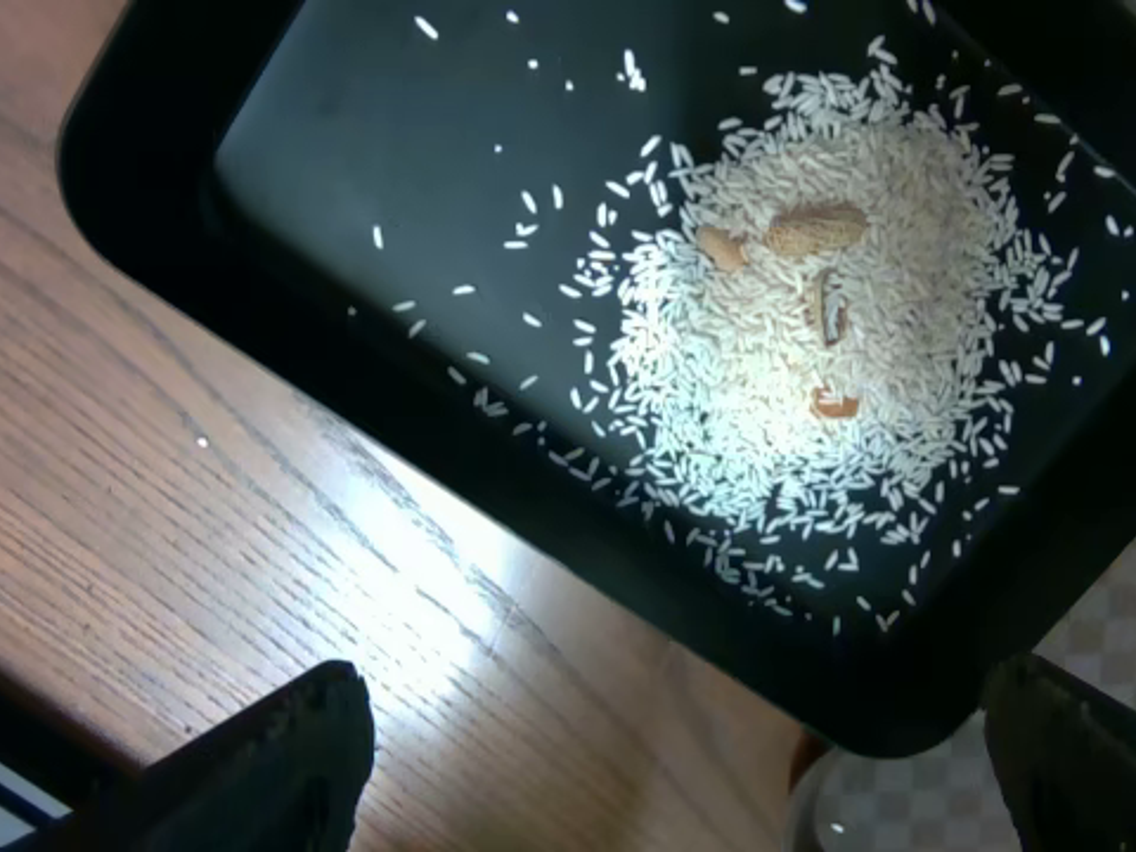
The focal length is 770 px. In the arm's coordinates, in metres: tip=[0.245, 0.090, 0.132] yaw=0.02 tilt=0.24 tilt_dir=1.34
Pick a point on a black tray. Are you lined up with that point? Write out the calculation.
Black tray: at (881, 694)
Spot straight below the gripper: (643, 435)
Gap right in the image ≈ 0.075 m
Gap up in the image ≈ -0.082 m
Image right, in the arm's axes = (cos(yaw), sin(yaw)) = (cos(0.02), sin(0.02)) = (1.000, 0.020)
Image up, in the arm's axes = (-sin(yaw), cos(yaw)) = (-0.020, 1.000)
Move = gap right * image right + gap up * image up = 0.075 * (1.000, 0.020) + (-0.082) * (-0.020, 1.000) = (0.077, -0.081) m
Target = tip + move = (0.245, 0.090) + (0.077, -0.081) = (0.322, 0.009) m
Length of the move = sqrt(0.077^2 + (-0.081)^2) = 0.112 m
Lined up (within 0.02 m)? 0.112 >= 0.02, so no
